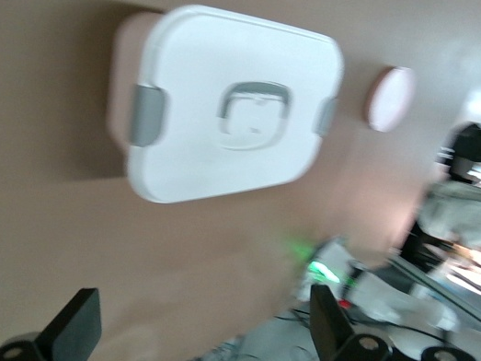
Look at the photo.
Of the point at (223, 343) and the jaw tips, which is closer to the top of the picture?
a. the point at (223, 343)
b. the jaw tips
b. the jaw tips
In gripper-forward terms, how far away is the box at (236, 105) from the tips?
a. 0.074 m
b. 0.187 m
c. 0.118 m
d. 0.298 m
d. 0.298 m
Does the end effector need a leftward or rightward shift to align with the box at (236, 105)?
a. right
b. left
a. right
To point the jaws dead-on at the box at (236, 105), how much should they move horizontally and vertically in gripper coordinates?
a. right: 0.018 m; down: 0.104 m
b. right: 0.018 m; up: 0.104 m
b. right: 0.018 m; up: 0.104 m
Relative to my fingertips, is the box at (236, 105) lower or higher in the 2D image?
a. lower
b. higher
b. higher
